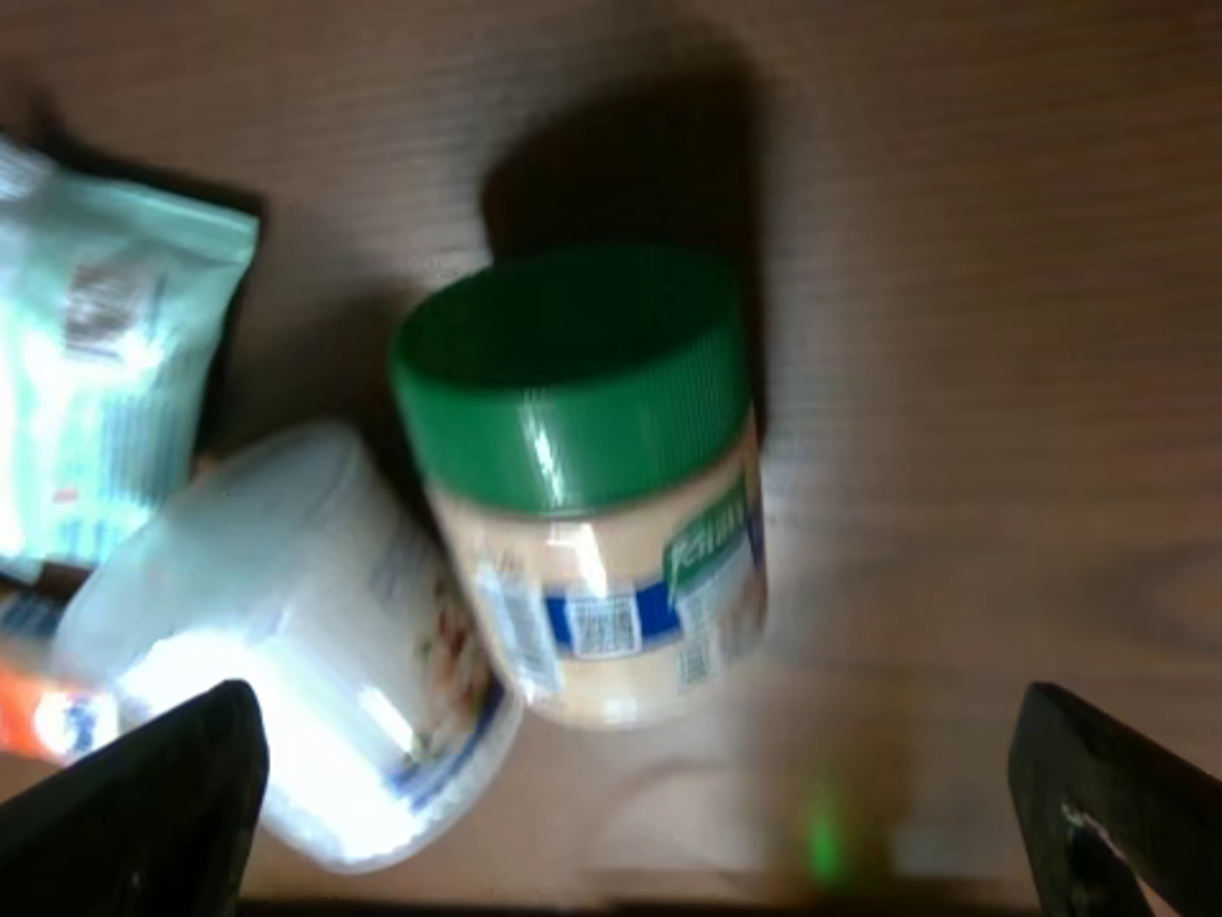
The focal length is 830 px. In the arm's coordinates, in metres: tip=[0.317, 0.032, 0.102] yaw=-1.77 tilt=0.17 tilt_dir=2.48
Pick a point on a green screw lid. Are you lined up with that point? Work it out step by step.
Green screw lid: at (571, 380)
Where the gripper would land: (654, 485)
Gap right in the image ≈ -0.014 m
Gap up in the image ≈ 0.018 m
Image right, in the arm's axes = (cos(yaw), sin(yaw)) = (cos(-1.77), sin(-1.77)) = (-0.198, -0.980)
Image up, in the arm's axes = (-sin(yaw), cos(yaw)) = (0.980, -0.198)
Move = gap right · image right + gap up · image up = -0.014 · (-0.198, -0.980) + 0.018 · (0.980, -0.198) = (0.020, 0.010) m
New position = tip + move = (0.317, 0.032) + (0.020, 0.010) = (0.337, 0.042) m
Distance to move = √(0.020² + 0.010²) = 0.022 m
Lined up (within 0.02 m)? 0.022 ≥ 0.02, so no
